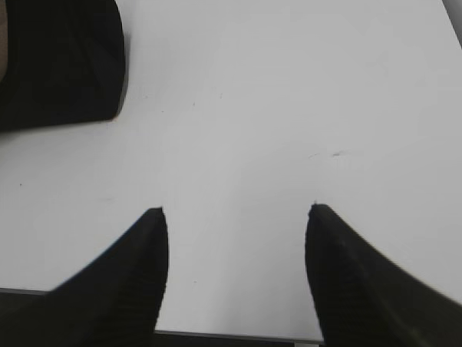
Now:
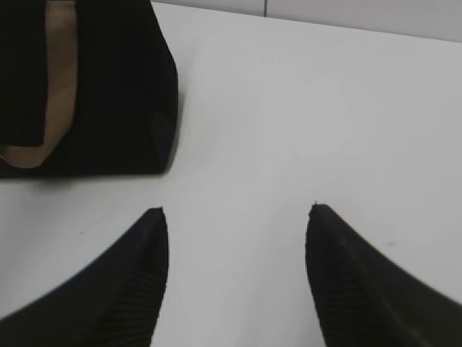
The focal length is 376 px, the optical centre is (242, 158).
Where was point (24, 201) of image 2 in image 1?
out of view
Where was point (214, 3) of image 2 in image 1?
out of view
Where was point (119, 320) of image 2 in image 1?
on the gripper
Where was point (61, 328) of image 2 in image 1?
on the gripper
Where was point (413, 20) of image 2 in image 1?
out of view
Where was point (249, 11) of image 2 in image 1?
out of view
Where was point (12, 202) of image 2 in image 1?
out of view
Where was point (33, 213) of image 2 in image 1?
out of view
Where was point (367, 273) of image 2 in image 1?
on the gripper
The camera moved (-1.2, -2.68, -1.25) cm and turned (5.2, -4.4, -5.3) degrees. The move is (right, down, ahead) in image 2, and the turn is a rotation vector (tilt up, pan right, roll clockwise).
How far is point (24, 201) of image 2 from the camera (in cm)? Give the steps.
Match in image 1: out of view, so can't triangulate
Depth by eye ≈ 34.5 cm
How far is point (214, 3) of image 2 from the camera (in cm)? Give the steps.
Match in image 1: out of view, so can't triangulate
Depth by eye ≈ 57.9 cm
